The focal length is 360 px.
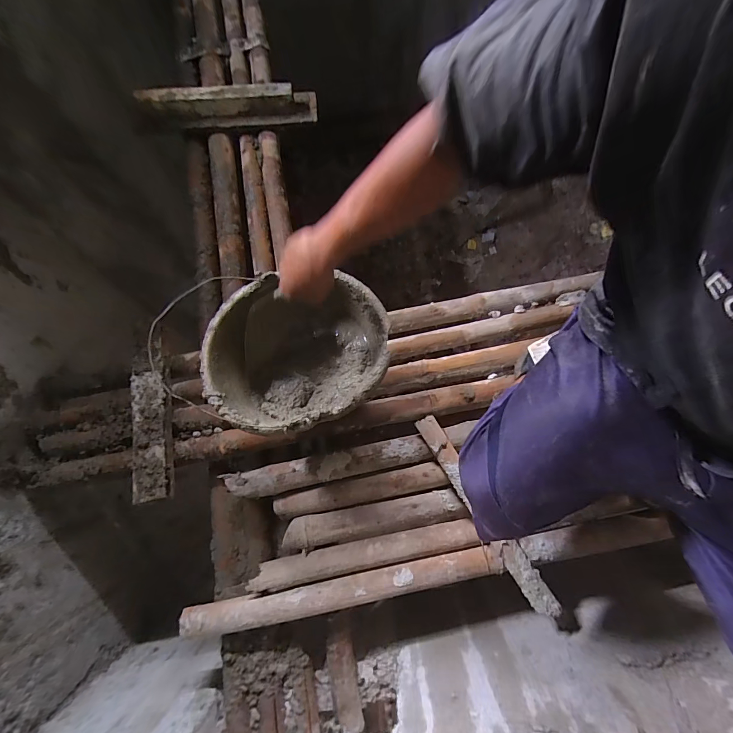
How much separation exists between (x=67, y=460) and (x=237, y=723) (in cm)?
59.2

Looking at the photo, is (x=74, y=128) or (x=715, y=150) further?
(x=74, y=128)

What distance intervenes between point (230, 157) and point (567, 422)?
95.6cm

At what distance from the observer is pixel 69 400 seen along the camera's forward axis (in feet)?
2.536

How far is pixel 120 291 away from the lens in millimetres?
1159

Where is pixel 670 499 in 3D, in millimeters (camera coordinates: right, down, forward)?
(337, 147, 399)

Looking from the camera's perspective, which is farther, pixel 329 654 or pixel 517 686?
pixel 329 654

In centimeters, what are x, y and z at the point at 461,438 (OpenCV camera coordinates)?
(18.5, 14.1, 70.7)

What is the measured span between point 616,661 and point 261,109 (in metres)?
1.304

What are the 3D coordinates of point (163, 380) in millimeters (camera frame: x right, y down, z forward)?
(-408, 29, 725)

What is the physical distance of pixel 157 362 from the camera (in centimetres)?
73.0

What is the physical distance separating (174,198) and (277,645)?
1.490 meters

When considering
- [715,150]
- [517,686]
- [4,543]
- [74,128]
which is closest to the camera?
[715,150]

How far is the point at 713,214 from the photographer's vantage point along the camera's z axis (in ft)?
0.605

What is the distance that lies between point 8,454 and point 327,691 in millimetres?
767

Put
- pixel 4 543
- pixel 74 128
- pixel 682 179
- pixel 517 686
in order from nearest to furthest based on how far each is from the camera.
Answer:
pixel 682 179
pixel 517 686
pixel 4 543
pixel 74 128

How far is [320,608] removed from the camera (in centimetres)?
63.9

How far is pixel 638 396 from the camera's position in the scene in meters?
0.397

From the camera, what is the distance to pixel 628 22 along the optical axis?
16.0 cm

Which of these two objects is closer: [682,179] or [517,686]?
[682,179]

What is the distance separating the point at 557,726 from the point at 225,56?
1.544m

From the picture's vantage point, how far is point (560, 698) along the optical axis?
517mm

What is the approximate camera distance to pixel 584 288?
2.419ft
